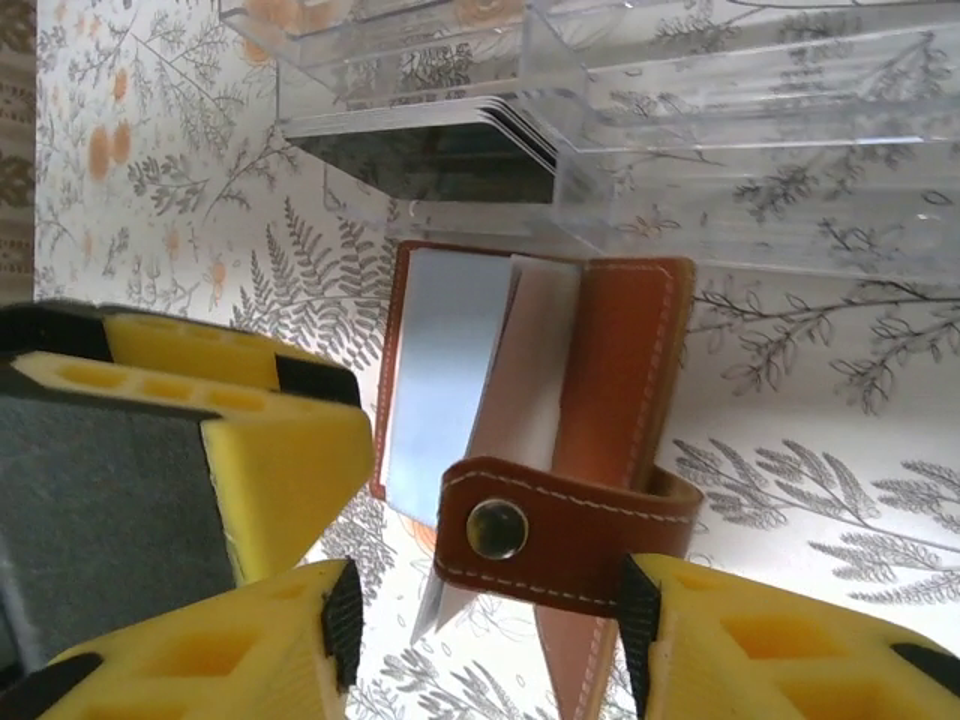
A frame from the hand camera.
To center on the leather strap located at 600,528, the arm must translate right.
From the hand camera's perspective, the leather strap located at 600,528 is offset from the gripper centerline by 0.6cm up.
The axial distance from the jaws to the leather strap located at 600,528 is 0.6cm.
